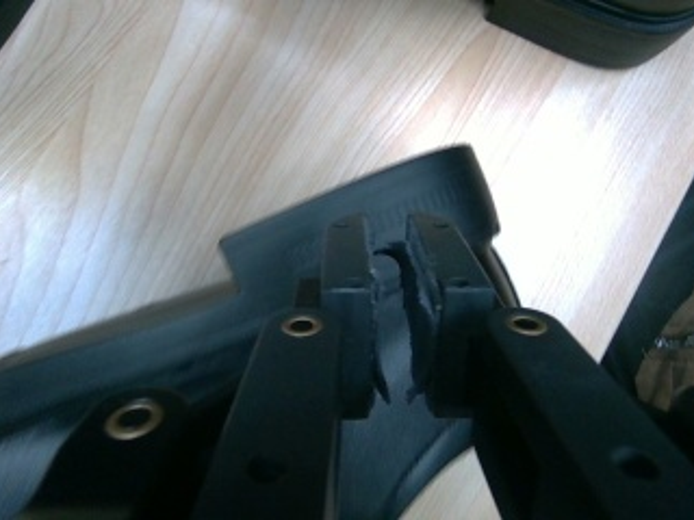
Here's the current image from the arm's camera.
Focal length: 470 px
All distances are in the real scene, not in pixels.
distance between pixel (187, 417) and pixel (79, 243): 7 in
distance from camera to pixel (105, 157): 8 in
camera range to pixel (525, 27): 8 in
